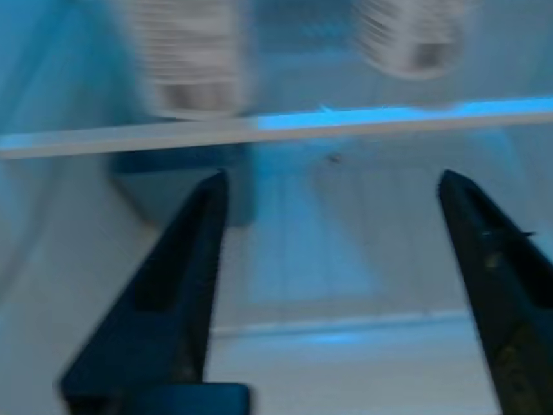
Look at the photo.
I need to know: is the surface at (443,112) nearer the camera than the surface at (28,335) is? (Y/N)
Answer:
Y
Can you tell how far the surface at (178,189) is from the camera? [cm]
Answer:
28.2
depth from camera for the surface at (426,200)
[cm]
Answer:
31.4
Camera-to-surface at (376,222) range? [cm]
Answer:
30.9
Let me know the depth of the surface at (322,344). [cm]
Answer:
26.4
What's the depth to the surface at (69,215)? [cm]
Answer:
23.3
